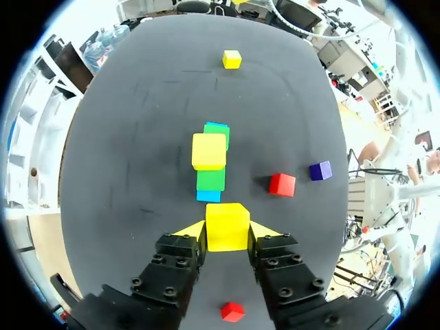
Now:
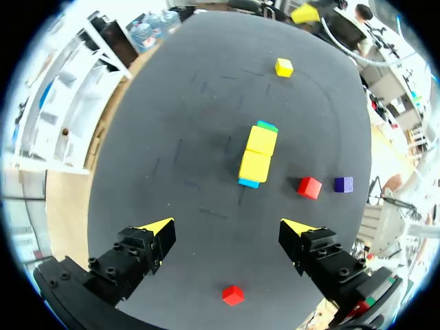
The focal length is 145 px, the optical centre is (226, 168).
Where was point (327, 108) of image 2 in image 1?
[286, 94]
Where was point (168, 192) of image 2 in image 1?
[128, 221]
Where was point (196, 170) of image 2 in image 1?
[150, 192]
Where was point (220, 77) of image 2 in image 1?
[163, 83]
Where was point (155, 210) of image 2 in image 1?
[122, 243]
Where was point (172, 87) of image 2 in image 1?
[116, 105]
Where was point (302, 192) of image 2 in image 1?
[274, 191]
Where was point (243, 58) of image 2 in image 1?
[186, 58]
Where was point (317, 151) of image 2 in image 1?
[283, 141]
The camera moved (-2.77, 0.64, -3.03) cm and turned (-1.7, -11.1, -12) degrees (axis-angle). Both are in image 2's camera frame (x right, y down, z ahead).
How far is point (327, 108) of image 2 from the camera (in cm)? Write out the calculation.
In image 1: (286, 94)
Lens distortion: too large to triangulate
Depth ≈ 26.1 cm
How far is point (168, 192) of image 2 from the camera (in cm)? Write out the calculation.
In image 1: (128, 221)
Lens distortion: too large to triangulate
Depth ≈ 24.3 cm
